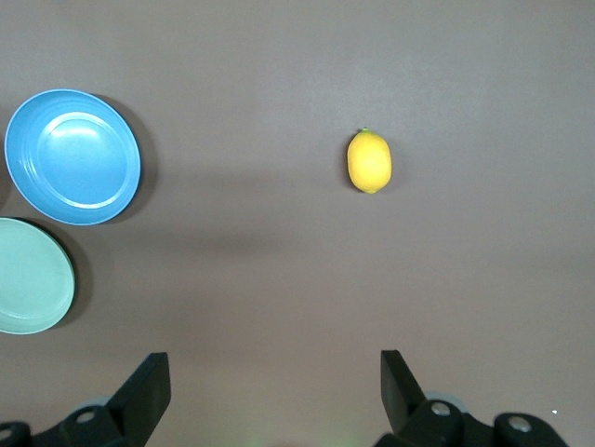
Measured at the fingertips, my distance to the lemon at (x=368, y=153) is 38 centimeters.
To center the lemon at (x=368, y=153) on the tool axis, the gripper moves 11 centimeters right and 12 centimeters up.
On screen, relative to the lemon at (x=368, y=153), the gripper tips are lower.
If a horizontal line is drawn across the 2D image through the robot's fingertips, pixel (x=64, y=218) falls above it.
